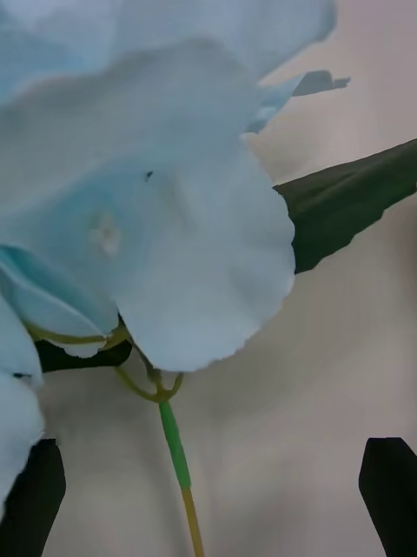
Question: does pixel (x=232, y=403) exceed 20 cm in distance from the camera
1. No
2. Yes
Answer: 1

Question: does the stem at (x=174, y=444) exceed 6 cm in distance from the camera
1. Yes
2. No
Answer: 1

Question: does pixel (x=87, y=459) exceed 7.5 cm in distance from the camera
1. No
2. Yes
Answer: 2

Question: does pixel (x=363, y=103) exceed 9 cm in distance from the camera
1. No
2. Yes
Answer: 2

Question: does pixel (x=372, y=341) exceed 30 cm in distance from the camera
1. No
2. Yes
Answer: 1

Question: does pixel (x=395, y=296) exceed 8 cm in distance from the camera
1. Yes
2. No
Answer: 1

